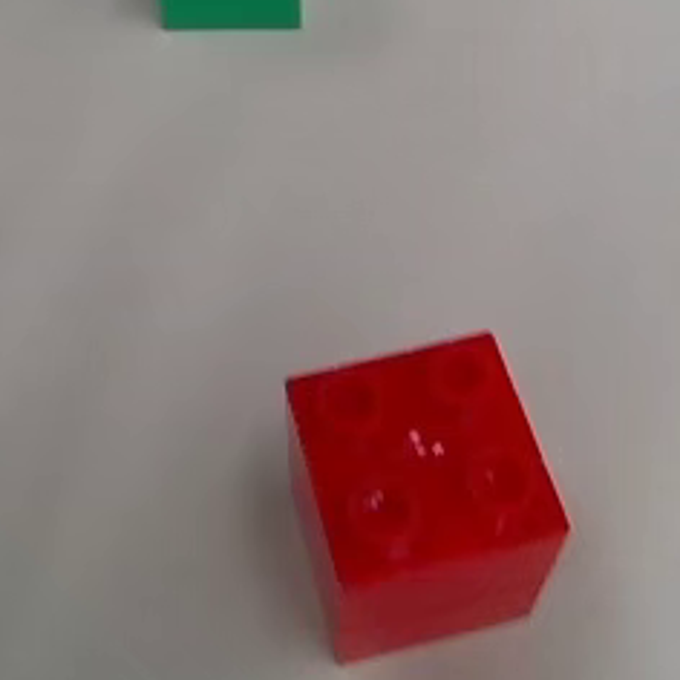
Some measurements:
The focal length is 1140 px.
A grasp on the red cube requires a jaw opening of about 0.03 meters.
